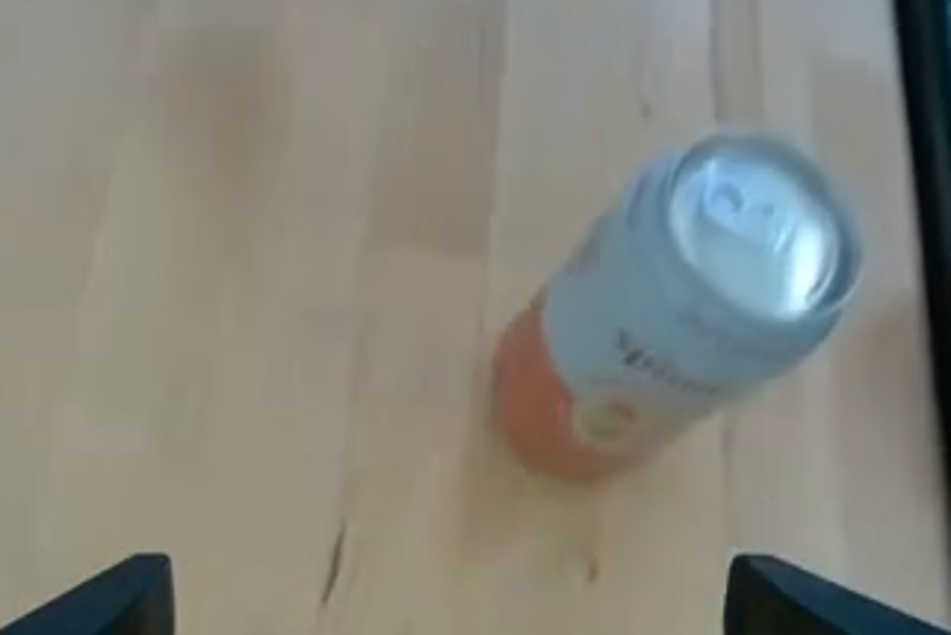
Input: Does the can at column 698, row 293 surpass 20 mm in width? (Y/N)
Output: Y
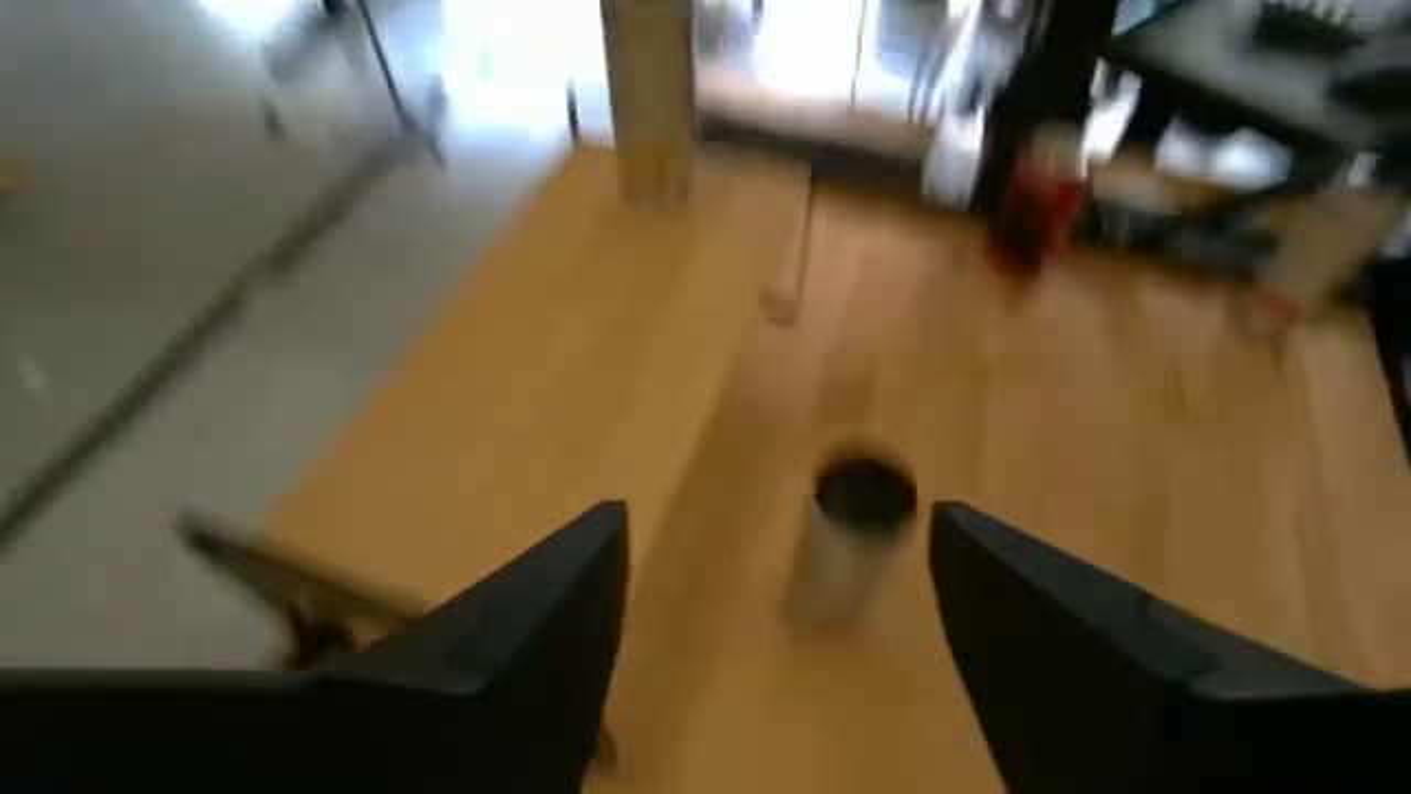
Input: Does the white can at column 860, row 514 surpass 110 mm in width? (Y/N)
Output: N
